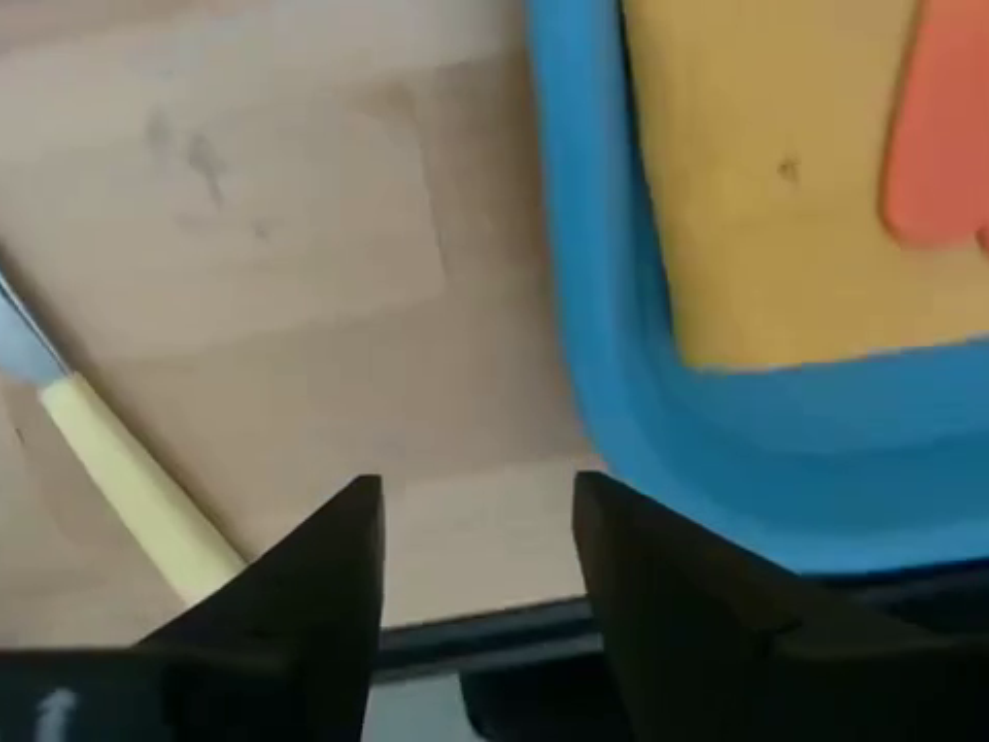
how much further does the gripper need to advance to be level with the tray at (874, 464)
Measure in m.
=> Looks like 0.066 meters.
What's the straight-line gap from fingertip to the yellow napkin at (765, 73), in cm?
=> The fingertips are 10.7 centimeters from the yellow napkin at (765, 73).
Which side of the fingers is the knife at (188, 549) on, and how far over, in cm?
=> My estimate is 7.6 centimeters to the left.
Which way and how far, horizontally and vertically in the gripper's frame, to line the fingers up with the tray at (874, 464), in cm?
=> To center the tray at (874, 464) on the tool axis, the gripper moves 11.6 centimeters to the right and 2.9 centimeters down.
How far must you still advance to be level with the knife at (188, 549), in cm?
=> 7.0 centimeters ahead.
